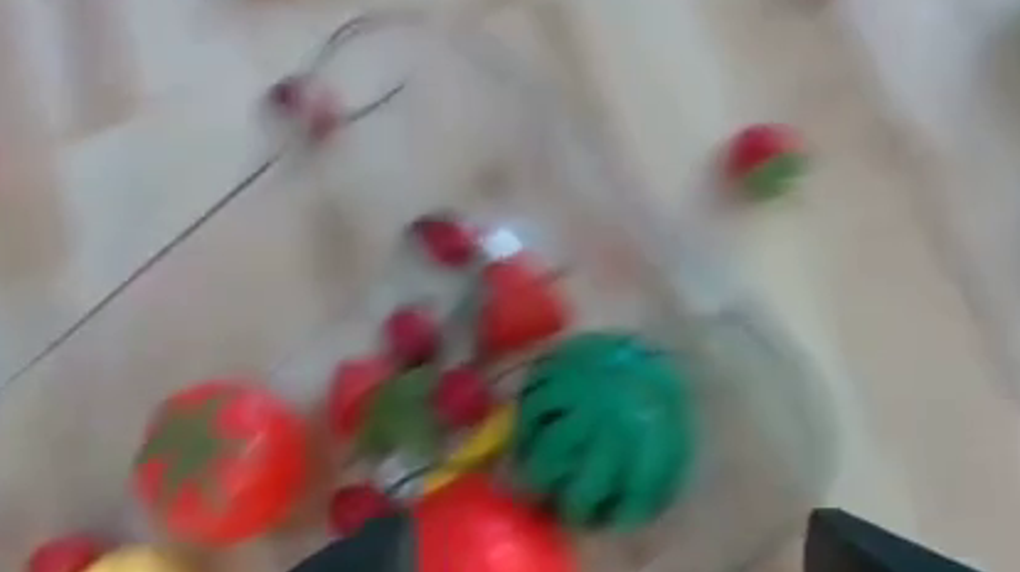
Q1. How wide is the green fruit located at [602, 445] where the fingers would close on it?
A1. 52 millimetres.

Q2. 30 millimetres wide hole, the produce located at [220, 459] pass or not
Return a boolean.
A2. False

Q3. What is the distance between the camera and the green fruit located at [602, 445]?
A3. 231 millimetres.

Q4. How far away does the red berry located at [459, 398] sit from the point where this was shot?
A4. 272 millimetres.

